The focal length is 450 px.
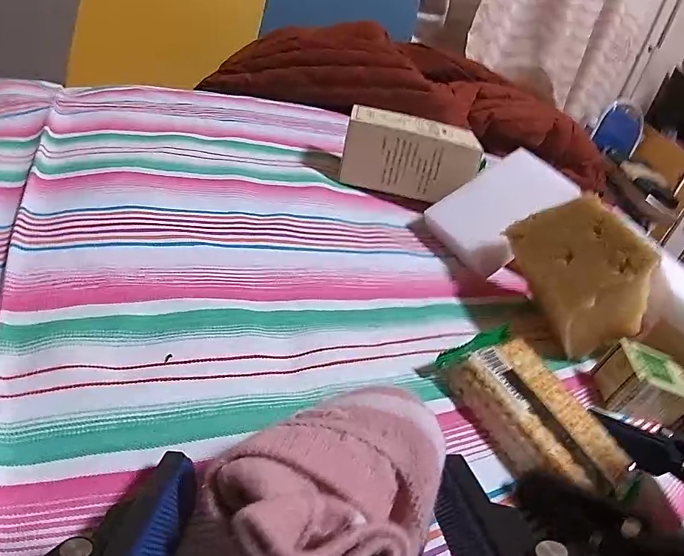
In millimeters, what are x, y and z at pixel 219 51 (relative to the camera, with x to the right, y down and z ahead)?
(-239, -470, 818)

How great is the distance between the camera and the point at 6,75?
640 mm

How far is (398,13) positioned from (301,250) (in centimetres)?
96.0

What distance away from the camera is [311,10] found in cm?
85.4

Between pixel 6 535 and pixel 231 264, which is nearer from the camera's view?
pixel 6 535

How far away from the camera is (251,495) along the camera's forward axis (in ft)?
0.29

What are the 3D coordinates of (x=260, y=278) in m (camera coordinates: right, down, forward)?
(-0.036, 0.000, 0.199)

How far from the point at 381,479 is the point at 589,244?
0.17 m

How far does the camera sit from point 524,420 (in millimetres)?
161

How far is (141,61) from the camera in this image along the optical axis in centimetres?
75.9

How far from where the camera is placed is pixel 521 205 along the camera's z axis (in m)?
0.28

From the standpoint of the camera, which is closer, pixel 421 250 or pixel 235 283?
pixel 235 283

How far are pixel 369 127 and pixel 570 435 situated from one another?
8.89 inches

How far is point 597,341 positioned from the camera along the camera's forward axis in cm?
22.4

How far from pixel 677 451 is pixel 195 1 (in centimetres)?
96.1

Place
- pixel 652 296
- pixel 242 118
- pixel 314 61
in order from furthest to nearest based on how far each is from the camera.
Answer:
1. pixel 314 61
2. pixel 242 118
3. pixel 652 296

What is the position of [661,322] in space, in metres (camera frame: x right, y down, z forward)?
(0.211, 0.021, 0.244)

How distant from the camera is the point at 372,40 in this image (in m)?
0.47

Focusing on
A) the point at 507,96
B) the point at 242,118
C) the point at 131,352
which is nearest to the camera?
the point at 131,352

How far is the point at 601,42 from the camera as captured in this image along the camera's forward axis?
126.8 centimetres

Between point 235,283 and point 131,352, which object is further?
point 235,283

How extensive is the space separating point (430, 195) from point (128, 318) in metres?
0.23

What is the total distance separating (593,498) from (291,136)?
0.33m
